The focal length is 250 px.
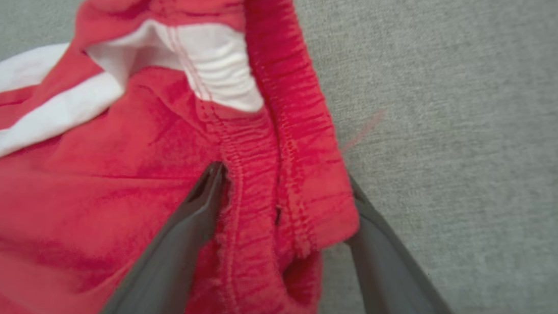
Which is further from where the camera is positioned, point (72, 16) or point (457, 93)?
point (72, 16)

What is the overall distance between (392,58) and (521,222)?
0.241ft

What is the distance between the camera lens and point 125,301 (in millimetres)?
55

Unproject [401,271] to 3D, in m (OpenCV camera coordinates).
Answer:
(0.031, 0.029, 0.066)

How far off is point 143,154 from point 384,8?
12.2 centimetres

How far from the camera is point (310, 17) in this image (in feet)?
0.376

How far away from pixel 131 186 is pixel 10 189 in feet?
0.219

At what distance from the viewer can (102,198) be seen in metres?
0.105

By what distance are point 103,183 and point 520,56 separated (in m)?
0.176

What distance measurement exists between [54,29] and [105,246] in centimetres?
15.2

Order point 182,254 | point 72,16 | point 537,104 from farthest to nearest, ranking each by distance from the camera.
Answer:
1. point 72,16
2. point 537,104
3. point 182,254

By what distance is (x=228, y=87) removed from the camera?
0.068 m

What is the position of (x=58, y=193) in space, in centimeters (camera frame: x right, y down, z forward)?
(-10.0, 1.7, 10.7)

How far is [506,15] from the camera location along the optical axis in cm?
10.0

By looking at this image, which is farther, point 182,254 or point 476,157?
point 476,157

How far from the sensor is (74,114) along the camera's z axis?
0.346 ft

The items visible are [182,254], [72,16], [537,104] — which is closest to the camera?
[182,254]

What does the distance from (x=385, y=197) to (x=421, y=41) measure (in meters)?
0.066

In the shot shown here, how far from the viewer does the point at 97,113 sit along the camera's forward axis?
106 mm

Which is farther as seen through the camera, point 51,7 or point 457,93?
point 51,7

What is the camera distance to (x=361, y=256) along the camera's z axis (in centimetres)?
7.7

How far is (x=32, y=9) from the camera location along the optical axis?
0.163m

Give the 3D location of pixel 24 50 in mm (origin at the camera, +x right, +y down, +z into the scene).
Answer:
(-174, -73, 152)
